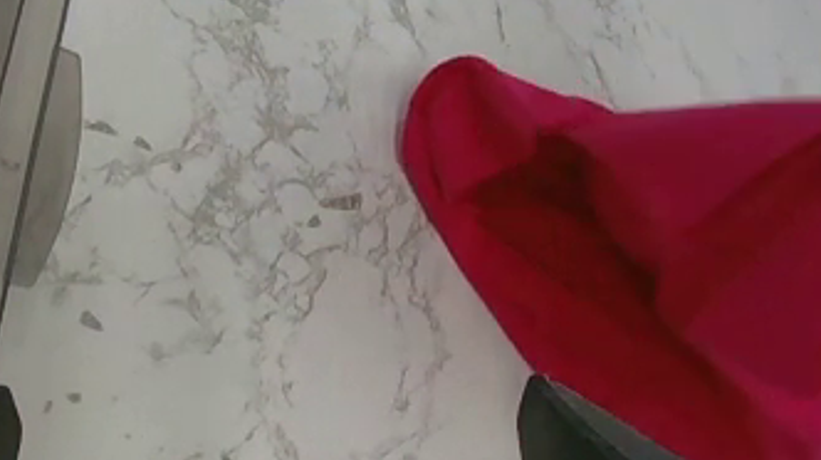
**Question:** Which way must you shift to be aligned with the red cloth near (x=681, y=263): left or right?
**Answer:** right

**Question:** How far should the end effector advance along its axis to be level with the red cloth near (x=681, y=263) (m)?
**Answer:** about 0.150 m

